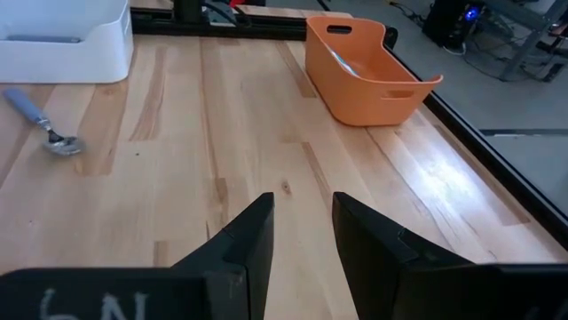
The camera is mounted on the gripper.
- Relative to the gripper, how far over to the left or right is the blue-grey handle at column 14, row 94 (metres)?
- About 0.33 metres left.
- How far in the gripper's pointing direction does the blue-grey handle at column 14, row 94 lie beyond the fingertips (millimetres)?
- That'd be 244 millimetres.
